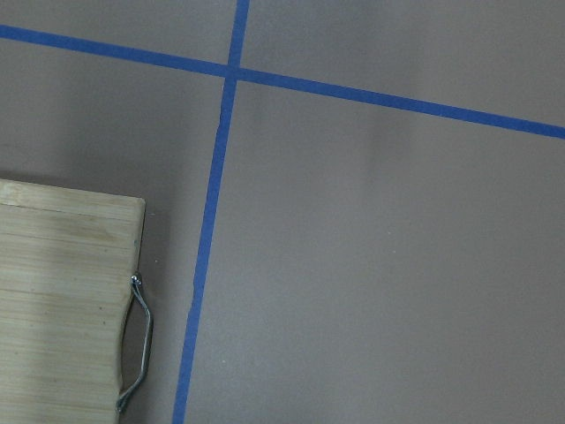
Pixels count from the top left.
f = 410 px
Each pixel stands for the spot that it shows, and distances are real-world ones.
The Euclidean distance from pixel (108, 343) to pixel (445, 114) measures 345 millimetres.
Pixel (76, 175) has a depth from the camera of 339 millimetres.
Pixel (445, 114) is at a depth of 360 millimetres.
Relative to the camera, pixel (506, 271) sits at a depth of 372 millimetres.
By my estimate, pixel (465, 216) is 366 millimetres from the camera.
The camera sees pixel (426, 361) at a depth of 370 millimetres.
